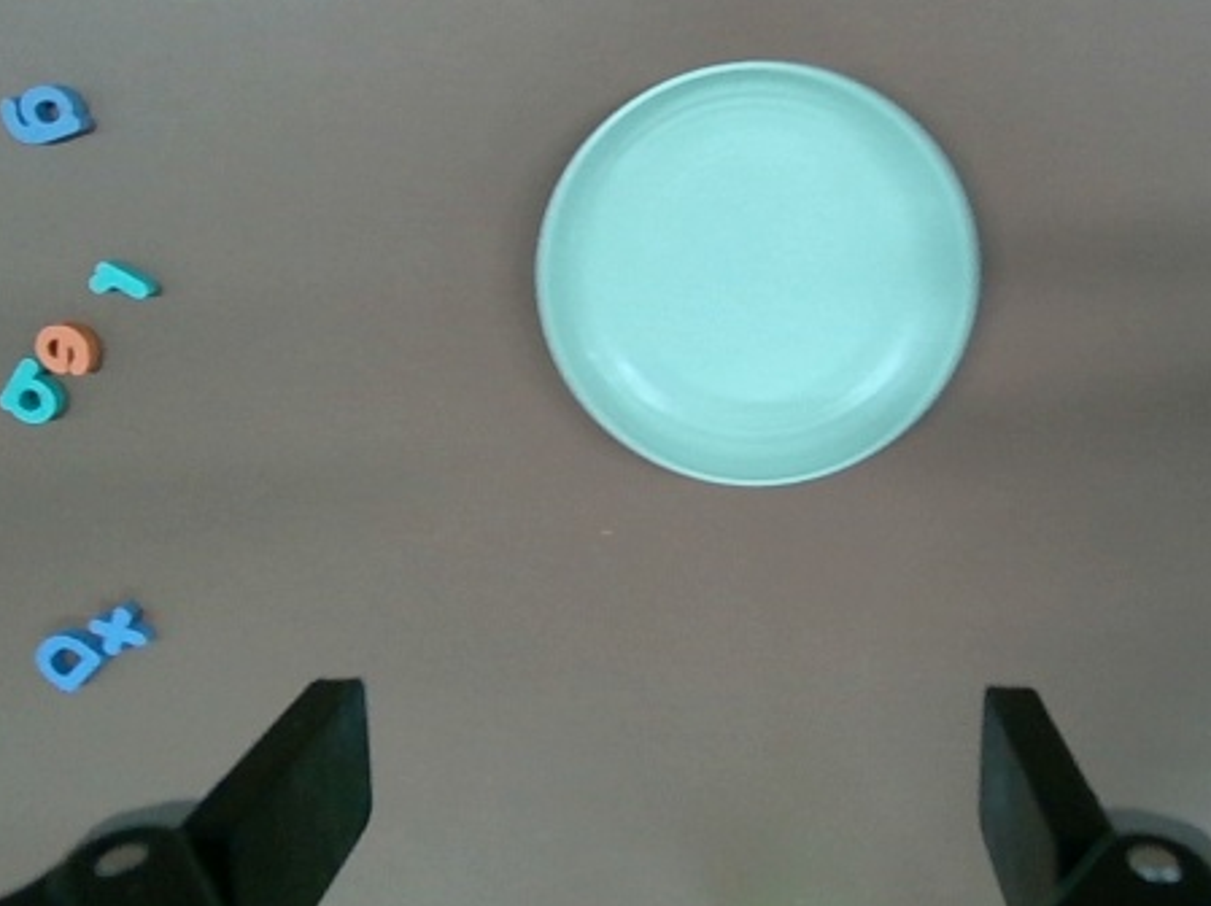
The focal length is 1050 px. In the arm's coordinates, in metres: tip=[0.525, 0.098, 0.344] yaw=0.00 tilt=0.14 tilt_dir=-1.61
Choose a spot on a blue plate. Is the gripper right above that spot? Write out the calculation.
Blue plate: pixel (761, 260)
Spot straight below the gripper: (727, 274)
Error right in the image ~ 0.017 m
Error up in the image ~ 0.007 m
Image right, in the arm's axes = (cos(yaw), sin(yaw)) = (cos(0.00), sin(0.00)) = (1.000, 0.000)
Image up, in the arm's axes = (-sin(yaw), cos(yaw)) = (0.000, 1.000)
Move = error right * image right + error up * image up = 0.017 * (1.000, 0.000) + 0.007 * (0.000, 1.000) = (0.017, 0.007) m
Target = tip + move = (0.525, 0.098) + (0.017, 0.007) = (0.542, 0.105) m
Length of the move = sqrt(0.017**2 + 0.007**2) = 0.018 m
Lined up (within 0.02 m)? 0.018 < 0.02, so yes
